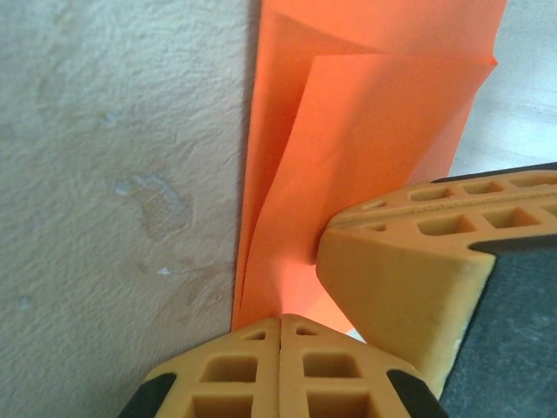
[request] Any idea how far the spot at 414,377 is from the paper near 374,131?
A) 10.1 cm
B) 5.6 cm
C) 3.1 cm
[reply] B
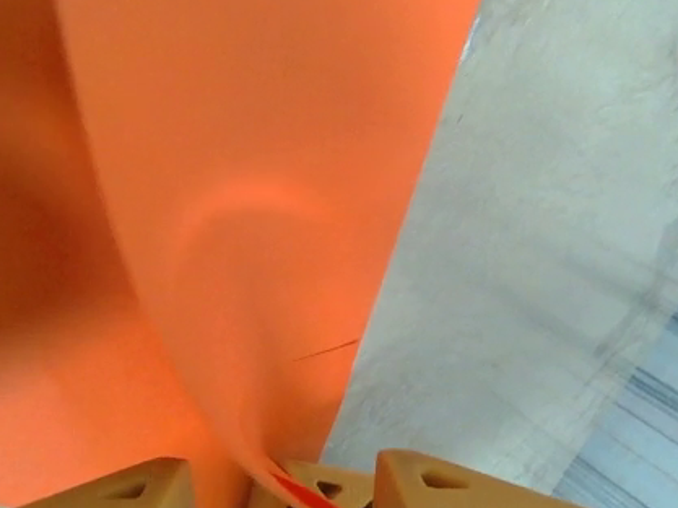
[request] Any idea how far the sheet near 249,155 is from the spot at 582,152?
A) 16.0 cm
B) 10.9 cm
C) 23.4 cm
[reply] A
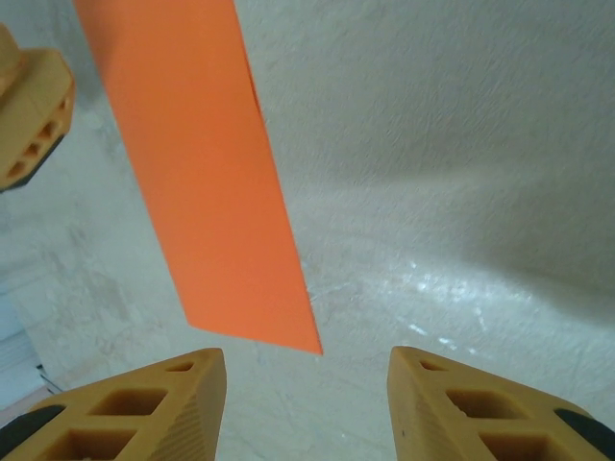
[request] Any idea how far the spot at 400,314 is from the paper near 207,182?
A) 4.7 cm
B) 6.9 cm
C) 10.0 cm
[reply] C
